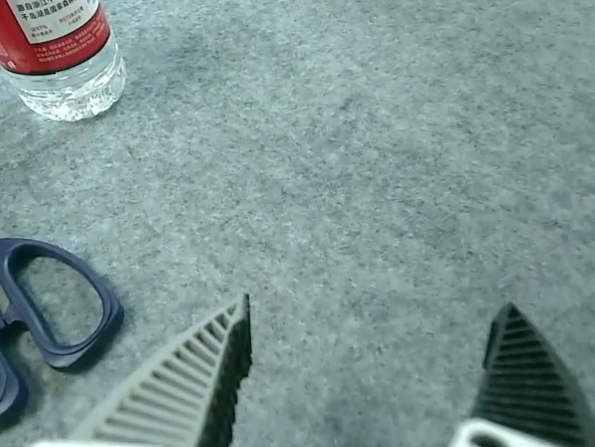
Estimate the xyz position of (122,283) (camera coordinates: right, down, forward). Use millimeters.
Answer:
(-63, 22, 165)

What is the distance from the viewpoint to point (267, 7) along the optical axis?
0.243 metres

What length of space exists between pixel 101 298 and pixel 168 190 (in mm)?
52

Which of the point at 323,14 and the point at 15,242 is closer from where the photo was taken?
the point at 15,242

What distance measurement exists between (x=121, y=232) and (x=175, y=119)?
5.9 cm

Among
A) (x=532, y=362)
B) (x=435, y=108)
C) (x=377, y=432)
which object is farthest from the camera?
(x=435, y=108)

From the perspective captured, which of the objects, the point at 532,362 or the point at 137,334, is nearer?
the point at 532,362

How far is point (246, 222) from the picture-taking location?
17.9cm

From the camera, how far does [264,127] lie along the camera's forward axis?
0.671 feet

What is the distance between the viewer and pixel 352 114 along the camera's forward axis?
210 mm

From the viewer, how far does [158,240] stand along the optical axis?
6.85 inches

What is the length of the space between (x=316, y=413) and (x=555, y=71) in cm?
20.1

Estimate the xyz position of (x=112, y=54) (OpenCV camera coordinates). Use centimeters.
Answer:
(-7.9, -7.3, 19.6)

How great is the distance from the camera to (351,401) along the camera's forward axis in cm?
14.8

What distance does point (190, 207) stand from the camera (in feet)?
0.597

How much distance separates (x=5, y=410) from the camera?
136 millimetres

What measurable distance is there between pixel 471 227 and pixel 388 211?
1.28 inches
